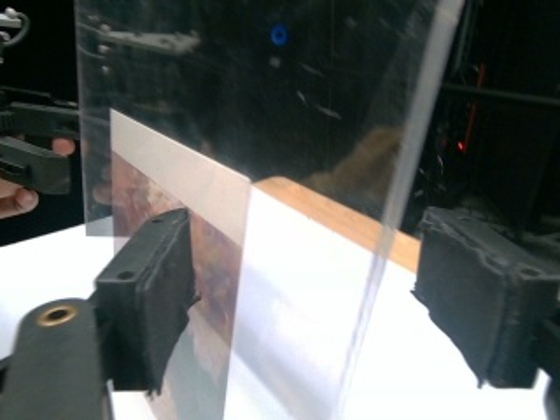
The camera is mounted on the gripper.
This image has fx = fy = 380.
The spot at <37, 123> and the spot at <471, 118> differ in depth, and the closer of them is the spot at <37, 123>.
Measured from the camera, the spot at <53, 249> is 506 mm away.
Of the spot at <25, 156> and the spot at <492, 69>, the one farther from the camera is the spot at <492, 69>.
